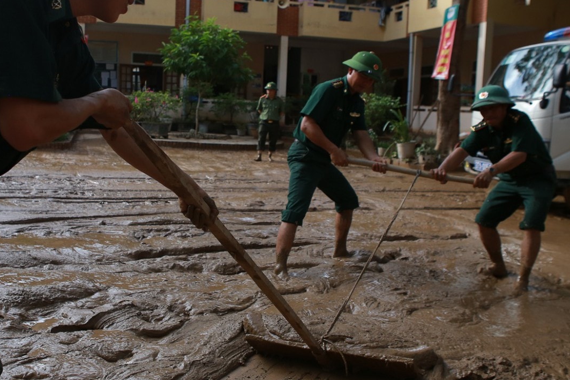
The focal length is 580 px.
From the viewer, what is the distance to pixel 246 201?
764 centimetres

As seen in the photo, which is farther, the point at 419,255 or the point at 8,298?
the point at 419,255

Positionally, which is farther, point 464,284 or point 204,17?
point 204,17

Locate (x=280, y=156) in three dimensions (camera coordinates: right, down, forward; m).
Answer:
(-0.12, -0.77, 13.43)

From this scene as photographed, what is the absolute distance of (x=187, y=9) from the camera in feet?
57.4

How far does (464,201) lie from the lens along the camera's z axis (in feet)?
28.6

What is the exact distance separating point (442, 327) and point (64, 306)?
2358mm

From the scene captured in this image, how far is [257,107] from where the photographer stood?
13.0 metres

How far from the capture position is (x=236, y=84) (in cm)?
1616

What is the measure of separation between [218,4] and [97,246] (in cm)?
1448

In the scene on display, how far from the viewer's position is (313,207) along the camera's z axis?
24.5ft

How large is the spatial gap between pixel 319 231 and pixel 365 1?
20119mm

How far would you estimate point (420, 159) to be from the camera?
39.7 ft

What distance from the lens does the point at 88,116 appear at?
1486 millimetres

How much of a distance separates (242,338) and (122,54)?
17.8 meters

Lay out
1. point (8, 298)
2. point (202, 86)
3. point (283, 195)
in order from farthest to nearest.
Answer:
point (202, 86)
point (283, 195)
point (8, 298)

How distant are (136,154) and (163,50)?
47.8 ft

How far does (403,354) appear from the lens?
2.98 m

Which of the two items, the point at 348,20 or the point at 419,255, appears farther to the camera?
the point at 348,20

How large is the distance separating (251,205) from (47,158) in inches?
198

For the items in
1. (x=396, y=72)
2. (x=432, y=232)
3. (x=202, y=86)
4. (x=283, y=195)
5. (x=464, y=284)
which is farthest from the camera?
(x=396, y=72)

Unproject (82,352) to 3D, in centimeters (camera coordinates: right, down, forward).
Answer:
(-105, 84, 296)

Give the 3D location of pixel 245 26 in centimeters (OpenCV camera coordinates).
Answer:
(-126, -521, 1829)
